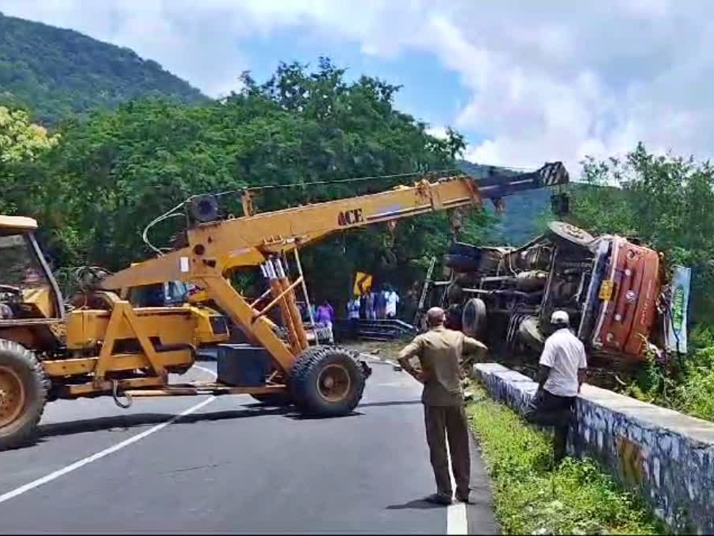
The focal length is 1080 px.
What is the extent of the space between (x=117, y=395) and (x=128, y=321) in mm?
1028

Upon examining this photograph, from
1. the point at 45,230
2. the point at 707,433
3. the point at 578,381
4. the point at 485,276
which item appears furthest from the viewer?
the point at 45,230

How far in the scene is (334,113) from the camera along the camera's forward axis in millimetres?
38667

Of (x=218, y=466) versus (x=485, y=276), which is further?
(x=485, y=276)

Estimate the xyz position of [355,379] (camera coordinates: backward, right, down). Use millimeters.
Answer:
(-15947, -28, 1642)

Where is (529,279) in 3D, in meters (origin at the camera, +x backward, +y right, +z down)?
(-21.35, 3.44, 0.22)

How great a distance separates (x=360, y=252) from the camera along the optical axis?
3675 cm

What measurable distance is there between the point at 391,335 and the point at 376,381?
12.6m

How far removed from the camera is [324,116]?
39121 mm

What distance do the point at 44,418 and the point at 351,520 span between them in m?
10.3

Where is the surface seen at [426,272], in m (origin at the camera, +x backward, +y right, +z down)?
(-37.24, 2.40, 0.16)

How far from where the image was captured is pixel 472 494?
908 centimetres

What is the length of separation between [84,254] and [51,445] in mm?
24517

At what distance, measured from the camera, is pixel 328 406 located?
51.4 ft

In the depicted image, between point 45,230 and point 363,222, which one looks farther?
point 45,230

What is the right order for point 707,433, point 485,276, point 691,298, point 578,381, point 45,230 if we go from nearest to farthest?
point 707,433, point 578,381, point 485,276, point 691,298, point 45,230

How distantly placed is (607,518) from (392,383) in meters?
13.8

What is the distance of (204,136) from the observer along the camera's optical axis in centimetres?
3768

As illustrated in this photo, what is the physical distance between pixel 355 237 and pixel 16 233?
2282 cm

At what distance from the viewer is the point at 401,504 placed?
8.66 meters

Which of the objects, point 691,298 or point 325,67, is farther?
point 325,67

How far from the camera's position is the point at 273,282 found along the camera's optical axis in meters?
16.5

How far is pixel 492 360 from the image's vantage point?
2289 cm
